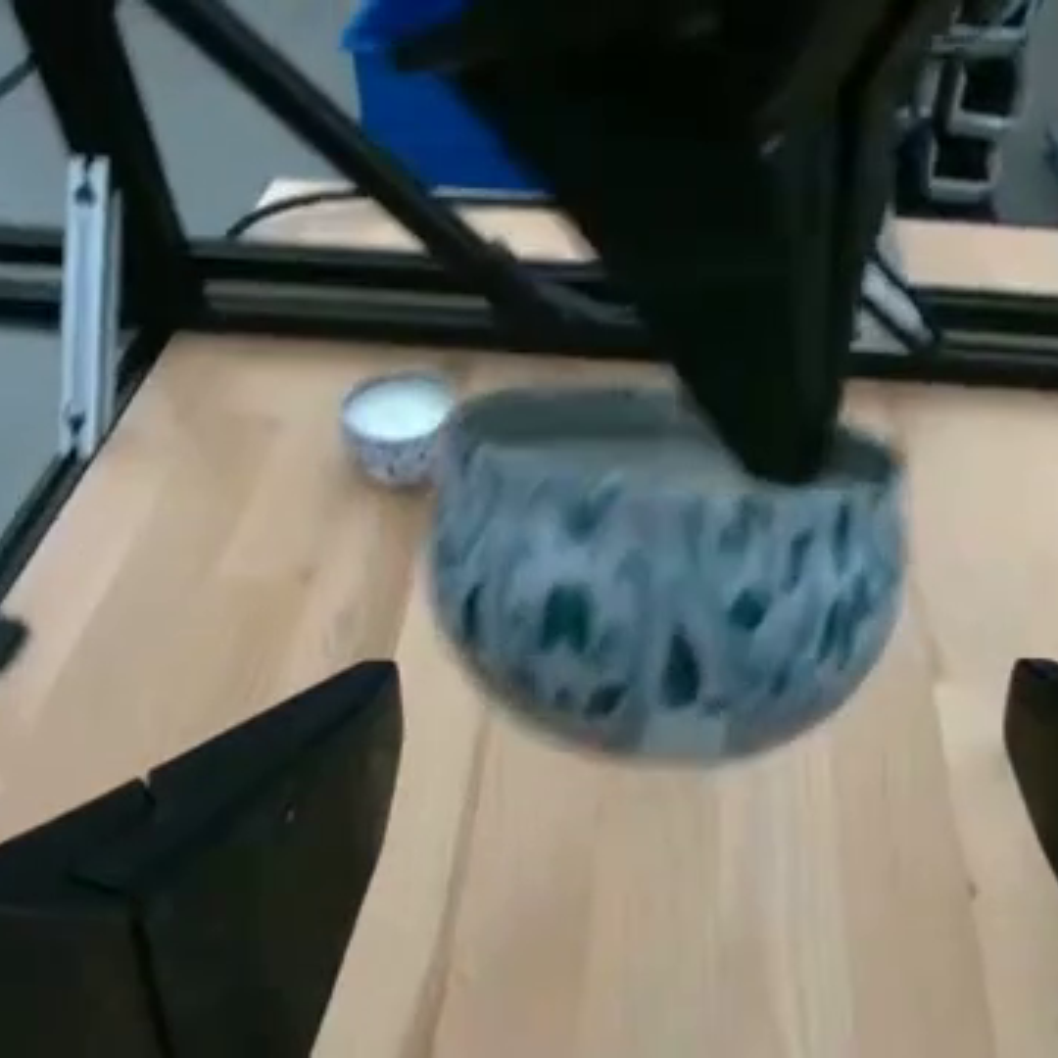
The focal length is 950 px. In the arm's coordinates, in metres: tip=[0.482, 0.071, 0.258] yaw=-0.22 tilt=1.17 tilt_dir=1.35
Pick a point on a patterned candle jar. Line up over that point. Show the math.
Patterned candle jar: pixel (671, 592)
Going straight down, the gripper lands at: (698, 695)
Offset right in the picture ≈ -0.003 m
Offset up in the picture ≈ 0.001 m
Picture right, in the arm's axes = (cos(yaw), sin(yaw)) = (cos(-0.22), sin(-0.22)) = (0.976, -0.218)
Picture up, in the arm's axes = (-sin(yaw), cos(yaw)) = (0.218, 0.976)
Move = offset right × picture right + offset up × picture up = -0.003 × (0.976, -0.218) + 0.001 × (0.218, 0.976) = (-0.003, 0.002) m
Target = tip + move = (0.482, 0.071) + (-0.003, 0.002) = (0.479, 0.073) m
Length of the move = √((-0.003)² + 0.002²) = 0.004 m
Lined up before the move (within 0.02 m)? 0.004 < 0.02, so yes
